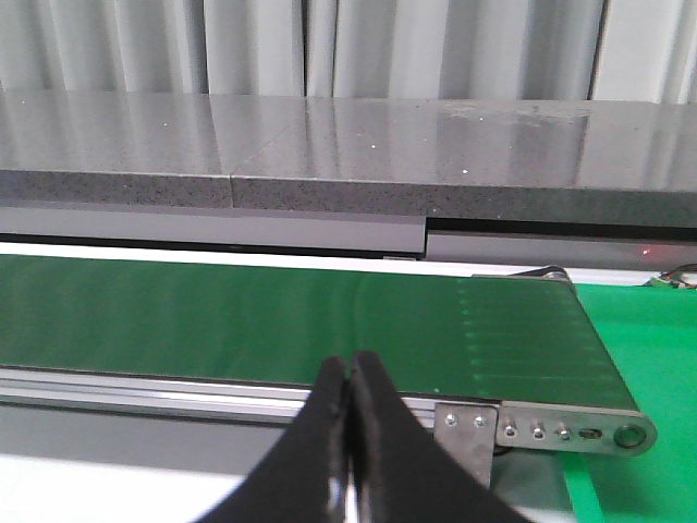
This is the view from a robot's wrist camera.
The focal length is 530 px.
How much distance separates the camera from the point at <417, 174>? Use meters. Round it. ~0.61 m.
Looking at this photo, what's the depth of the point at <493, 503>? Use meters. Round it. ~0.06 m.
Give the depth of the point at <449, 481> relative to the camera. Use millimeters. ~68 mm.
